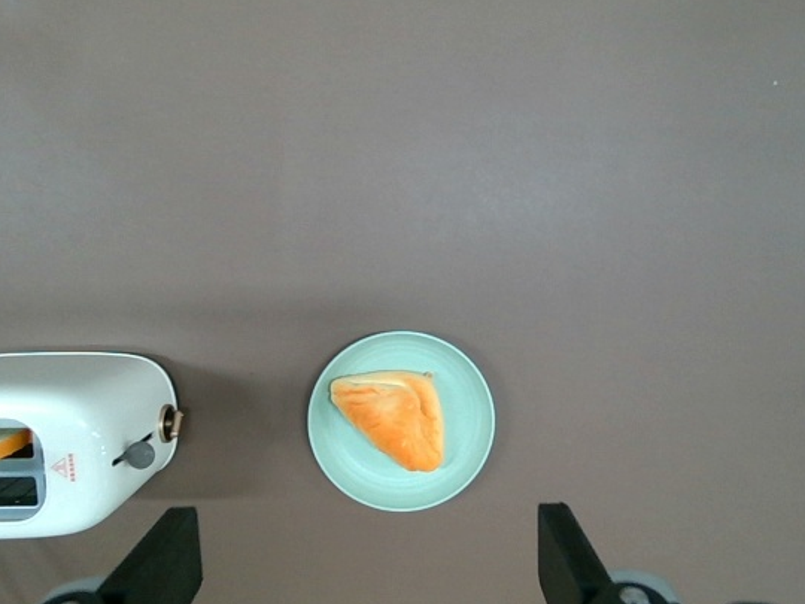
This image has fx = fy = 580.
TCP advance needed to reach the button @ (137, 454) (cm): 32.7
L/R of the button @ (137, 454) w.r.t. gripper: left
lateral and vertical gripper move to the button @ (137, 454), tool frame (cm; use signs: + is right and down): [-22.8, 12.0]
